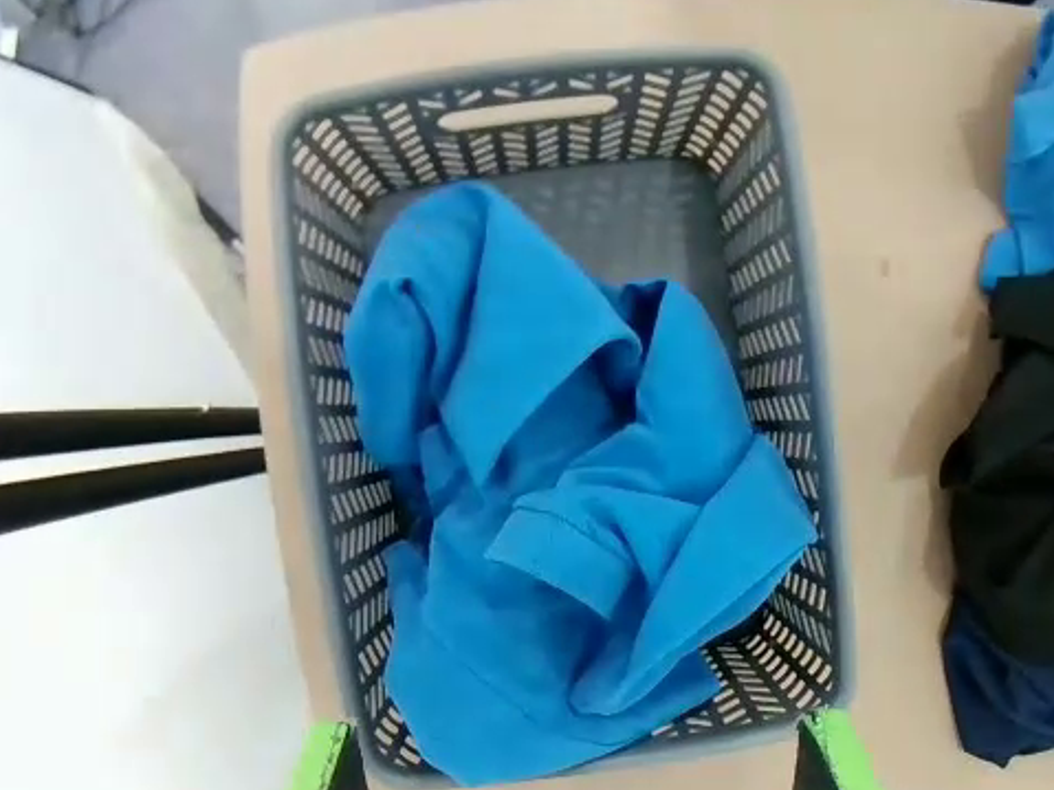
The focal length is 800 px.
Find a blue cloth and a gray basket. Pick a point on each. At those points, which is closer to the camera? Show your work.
Blue cloth: at (555, 419), depth ≈ 32.6 cm
Gray basket: at (643, 163), depth ≈ 41.9 cm
Compare the depths: 32.6 < 41.9
Closer: blue cloth
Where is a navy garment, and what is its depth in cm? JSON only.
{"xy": [1015, 709], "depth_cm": 44.5}
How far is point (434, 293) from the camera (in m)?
0.310
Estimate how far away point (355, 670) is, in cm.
32.8
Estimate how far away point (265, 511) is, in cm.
99.7
